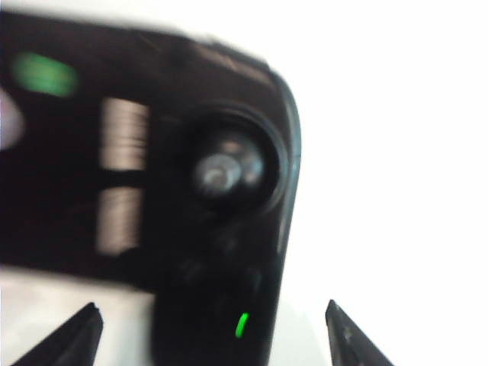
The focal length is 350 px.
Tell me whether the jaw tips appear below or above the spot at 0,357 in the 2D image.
above

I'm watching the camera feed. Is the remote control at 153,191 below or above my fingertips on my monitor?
above

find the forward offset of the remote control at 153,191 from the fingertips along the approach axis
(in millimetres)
19 millimetres

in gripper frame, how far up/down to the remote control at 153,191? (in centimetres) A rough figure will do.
3 centimetres up

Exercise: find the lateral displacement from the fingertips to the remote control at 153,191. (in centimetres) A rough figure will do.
2 centimetres to the left

